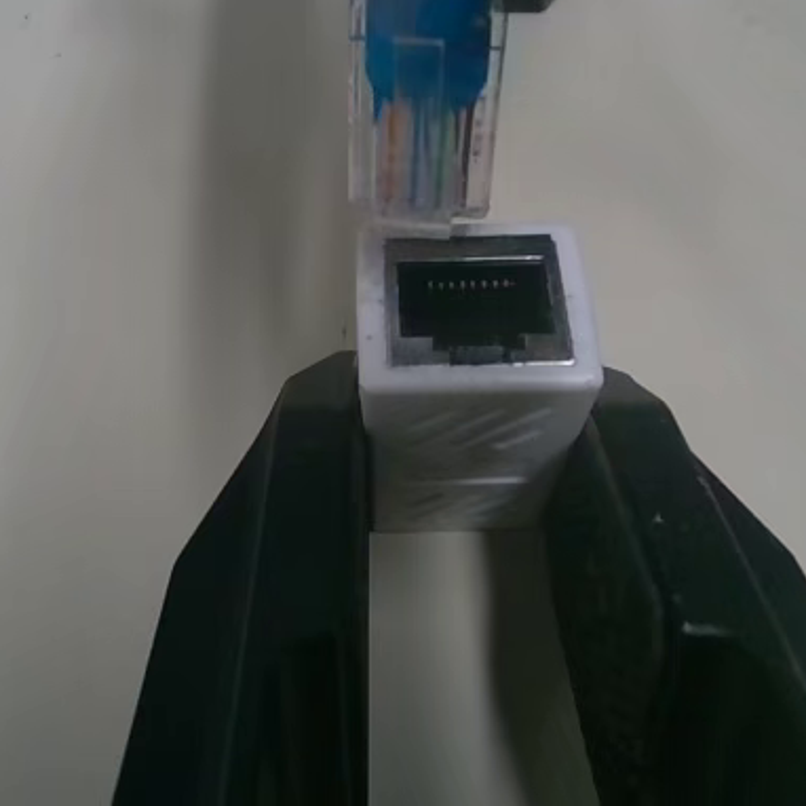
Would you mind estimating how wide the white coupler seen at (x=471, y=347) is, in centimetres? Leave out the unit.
2.1
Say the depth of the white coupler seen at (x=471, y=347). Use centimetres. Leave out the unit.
7.4
